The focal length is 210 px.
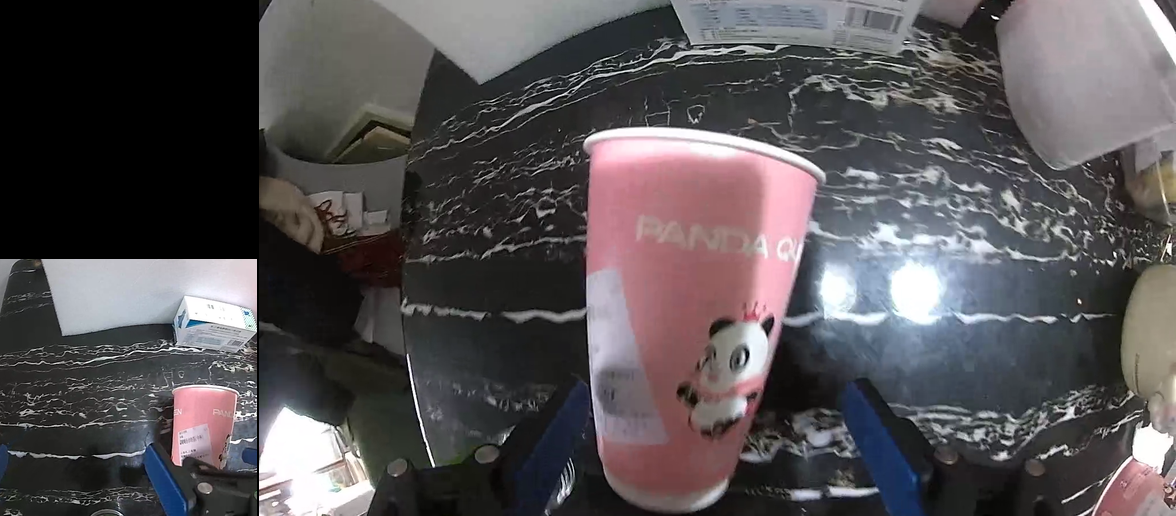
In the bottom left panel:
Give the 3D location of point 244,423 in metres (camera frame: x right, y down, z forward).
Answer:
(0.188, 0.056, 0.302)

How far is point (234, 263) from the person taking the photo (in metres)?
0.20

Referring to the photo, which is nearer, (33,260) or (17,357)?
(17,357)

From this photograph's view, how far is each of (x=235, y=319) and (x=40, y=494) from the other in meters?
0.36

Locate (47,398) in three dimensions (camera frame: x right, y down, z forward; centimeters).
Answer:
(-11.2, 1.5, 27.9)

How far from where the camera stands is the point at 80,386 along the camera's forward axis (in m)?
0.29

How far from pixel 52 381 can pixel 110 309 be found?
0.429 ft

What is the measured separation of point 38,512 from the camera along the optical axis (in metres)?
0.23

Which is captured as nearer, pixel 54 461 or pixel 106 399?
pixel 54 461

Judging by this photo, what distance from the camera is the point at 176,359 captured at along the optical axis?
0.32 meters

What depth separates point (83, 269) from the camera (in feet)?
0.68

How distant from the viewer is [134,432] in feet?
0.92

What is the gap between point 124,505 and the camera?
250mm

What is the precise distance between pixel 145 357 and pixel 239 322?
0.15 m

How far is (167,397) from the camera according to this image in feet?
0.98

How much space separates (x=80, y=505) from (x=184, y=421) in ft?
0.55

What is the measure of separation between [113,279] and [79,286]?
42 millimetres

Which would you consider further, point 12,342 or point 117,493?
point 12,342

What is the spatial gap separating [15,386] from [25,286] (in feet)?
0.66

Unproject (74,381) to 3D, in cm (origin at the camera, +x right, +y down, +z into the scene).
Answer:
(-7.5, -0.9, 29.1)

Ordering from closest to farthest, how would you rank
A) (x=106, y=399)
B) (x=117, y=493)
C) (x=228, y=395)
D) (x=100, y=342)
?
(x=228, y=395) < (x=117, y=493) < (x=106, y=399) < (x=100, y=342)

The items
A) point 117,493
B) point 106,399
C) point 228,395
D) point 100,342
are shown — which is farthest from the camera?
point 100,342

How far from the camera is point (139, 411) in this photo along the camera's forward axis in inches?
11.38
